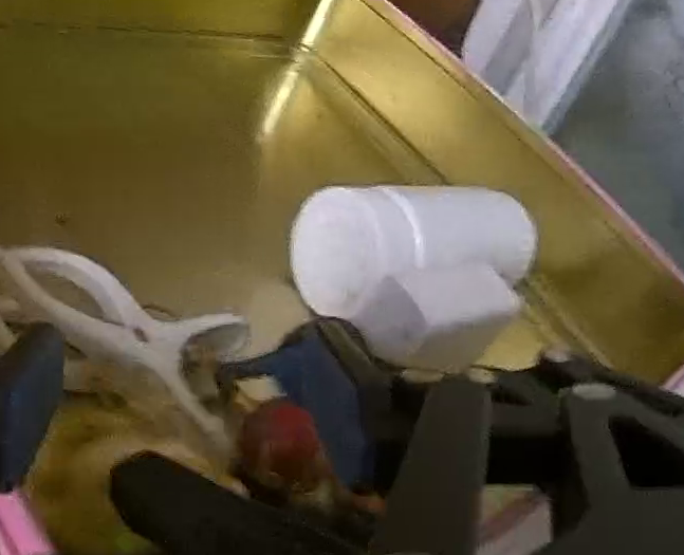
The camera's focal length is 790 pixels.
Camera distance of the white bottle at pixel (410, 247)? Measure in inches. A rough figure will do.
11in
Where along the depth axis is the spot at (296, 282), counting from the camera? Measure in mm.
312mm
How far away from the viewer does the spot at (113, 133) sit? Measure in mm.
332mm
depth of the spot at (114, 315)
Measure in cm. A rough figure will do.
22cm
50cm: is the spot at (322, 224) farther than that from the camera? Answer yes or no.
No
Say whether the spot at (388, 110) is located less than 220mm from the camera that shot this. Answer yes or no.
No
